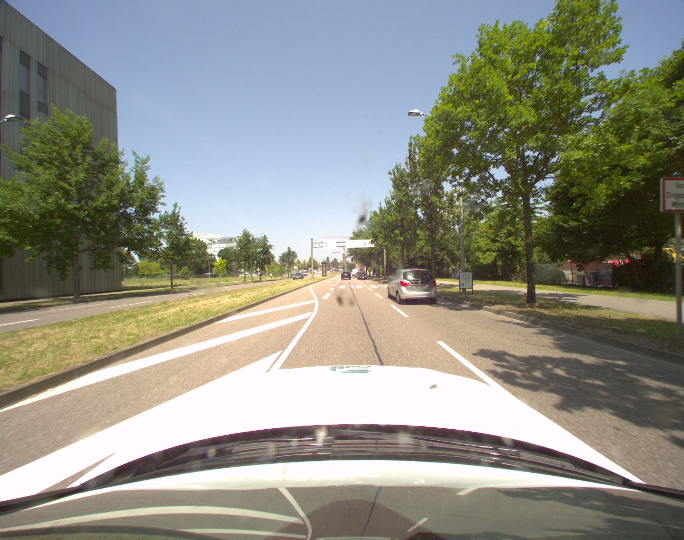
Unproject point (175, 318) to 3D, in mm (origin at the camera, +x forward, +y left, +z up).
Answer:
(7679, 5133, -1490)

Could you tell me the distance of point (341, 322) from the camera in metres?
7.52

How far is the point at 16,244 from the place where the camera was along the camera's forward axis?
16683 mm

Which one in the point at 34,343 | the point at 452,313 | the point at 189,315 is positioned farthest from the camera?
the point at 452,313

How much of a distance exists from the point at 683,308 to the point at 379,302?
9504mm

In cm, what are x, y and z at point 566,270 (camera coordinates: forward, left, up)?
(2302, -1974, -22)

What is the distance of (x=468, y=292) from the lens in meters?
14.8

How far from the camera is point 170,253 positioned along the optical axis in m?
27.9

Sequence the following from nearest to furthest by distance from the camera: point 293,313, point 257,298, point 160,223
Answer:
point 293,313 < point 257,298 < point 160,223

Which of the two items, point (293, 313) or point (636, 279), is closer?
point (293, 313)

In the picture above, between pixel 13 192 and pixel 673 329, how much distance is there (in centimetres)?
3228

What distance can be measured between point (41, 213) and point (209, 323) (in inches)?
688

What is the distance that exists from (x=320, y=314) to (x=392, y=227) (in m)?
22.2

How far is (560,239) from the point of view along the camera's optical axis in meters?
17.2

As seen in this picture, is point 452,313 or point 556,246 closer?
point 452,313

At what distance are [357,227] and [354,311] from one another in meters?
61.6

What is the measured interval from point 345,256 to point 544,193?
62.0m

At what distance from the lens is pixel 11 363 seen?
406cm

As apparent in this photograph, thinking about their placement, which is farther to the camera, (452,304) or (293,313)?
(452,304)

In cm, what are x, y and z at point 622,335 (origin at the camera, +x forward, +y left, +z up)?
(490, -527, -126)

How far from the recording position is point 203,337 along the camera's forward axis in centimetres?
604

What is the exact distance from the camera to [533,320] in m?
6.88

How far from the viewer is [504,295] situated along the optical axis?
1220cm
